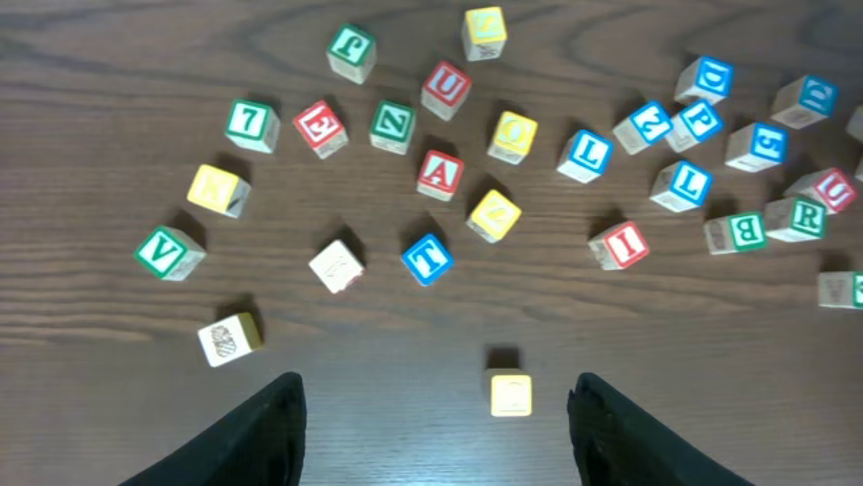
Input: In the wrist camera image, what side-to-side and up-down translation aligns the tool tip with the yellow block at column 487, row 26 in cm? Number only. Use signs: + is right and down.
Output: +4.4, -7.5
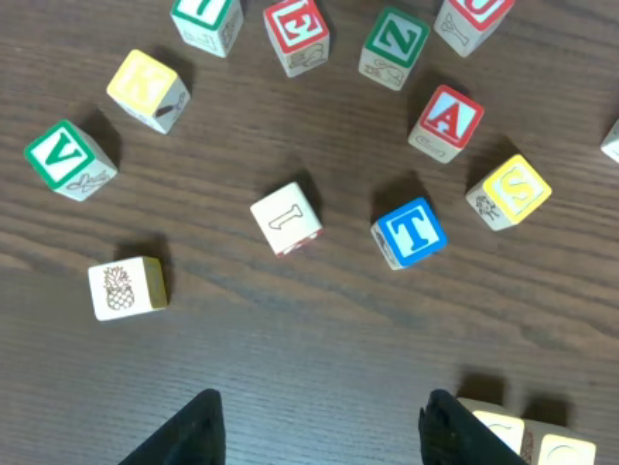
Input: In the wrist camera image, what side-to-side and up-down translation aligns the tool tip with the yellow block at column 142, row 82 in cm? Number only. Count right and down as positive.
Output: -9.9, -4.6
